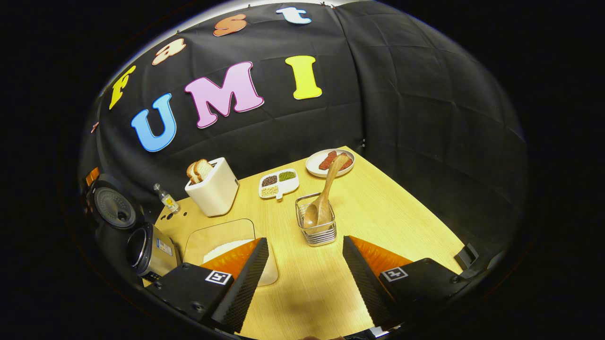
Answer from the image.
1. What's the depth to pixel x=232, y=112 (centimetres)? Tell me briefly.
Roughly 61.1cm from the viewpoint.
2. Which one is more distant from the lens: pixel x=401, y=226 or pixel x=294, y=126? Tell me briefly.
Probably pixel x=294, y=126.
3. Depth check: is pixel x=249, y=233 in front of pixel x=297, y=83 from the camera's point of view?
Yep.
4. Depth of pixel x=404, y=136 from the viewer (centimetres)? Answer in a sentence.
Pixel x=404, y=136 sits about 71.8cm away.
5. Compute the norm of the vector from pixel x=414, y=200 to pixel x=294, y=126. (Unit: centimetres) Tell me briefly.
Around 66.2cm.
6. how far away is pixel x=232, y=112 from pixel x=249, y=233
(Unit: centimetres) Tell me briefly.
~60.3cm
